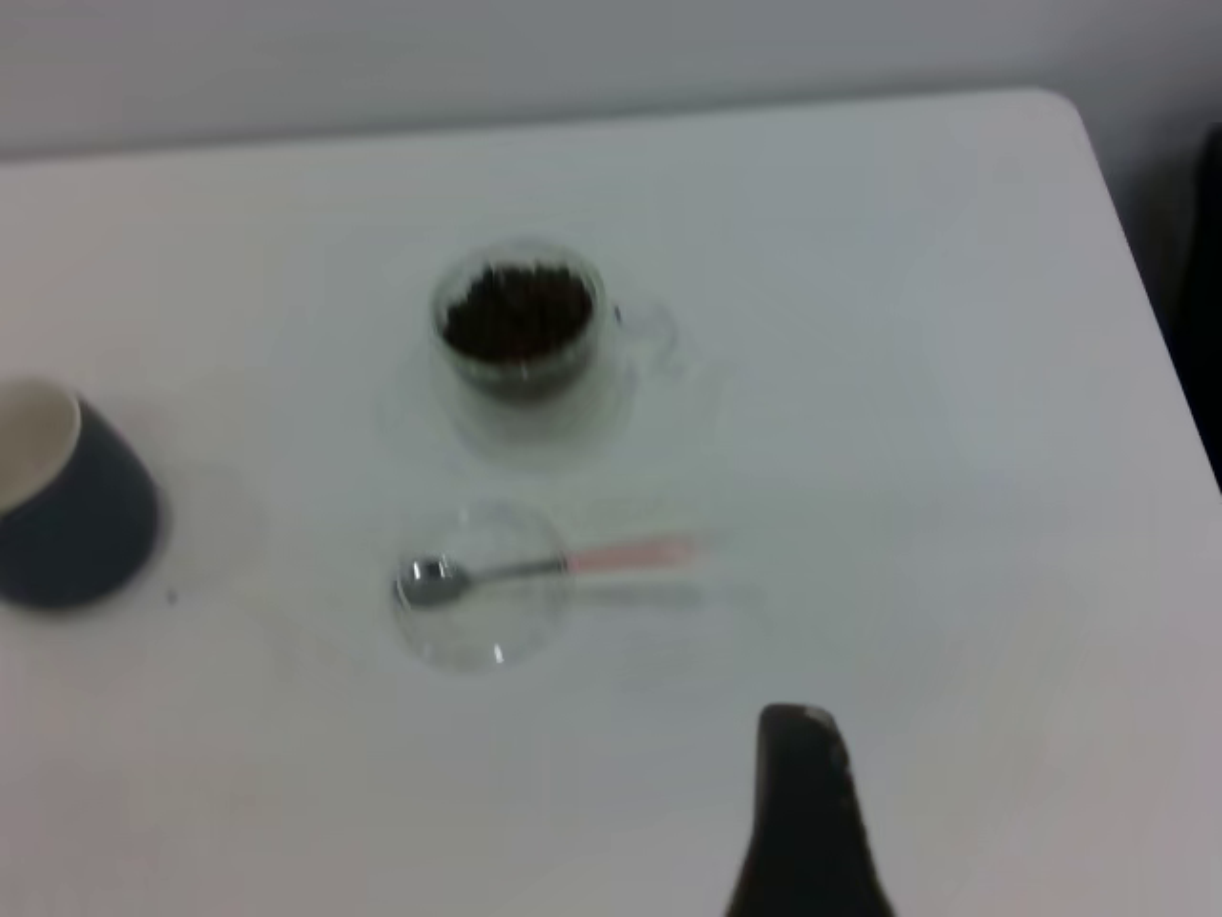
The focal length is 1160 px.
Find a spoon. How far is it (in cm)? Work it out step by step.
Pixel: (430, 581)
Edges: (396, 586), (689, 544)
Apparent size = sqrt((689 - 396)**2 + (586 - 544)**2) = 296 px
Actual size ~ 14.4 cm
Depth = focal length * actual size / apparent size = 1160 * 14.4 / 296 = 56.4 cm
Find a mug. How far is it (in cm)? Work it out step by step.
Pixel: (79, 495)
Edges: (80, 398), (80, 604)
Apparent size = 604 - 398 = 206 px
Actual size ~ 10.2 cm
Depth = focal length * actual size / apparent size = 1160 * 10.2 / 206 = 57.4 cm
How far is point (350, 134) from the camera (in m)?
0.764
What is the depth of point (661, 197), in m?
0.707
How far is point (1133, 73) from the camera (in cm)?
74.7
